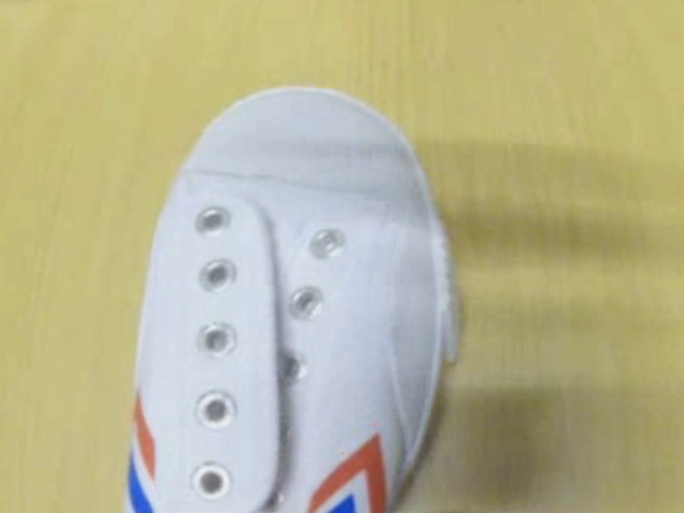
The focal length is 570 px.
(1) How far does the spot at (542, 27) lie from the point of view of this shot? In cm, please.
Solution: The depth is 23 cm.
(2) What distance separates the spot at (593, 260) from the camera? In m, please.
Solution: About 0.18 m.
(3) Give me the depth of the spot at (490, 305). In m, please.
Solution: Its depth is about 0.18 m.
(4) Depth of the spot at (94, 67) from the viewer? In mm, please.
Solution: 247 mm, roughly.
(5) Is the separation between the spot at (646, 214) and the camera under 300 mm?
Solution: yep
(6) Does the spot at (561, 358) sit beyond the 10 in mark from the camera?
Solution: nope
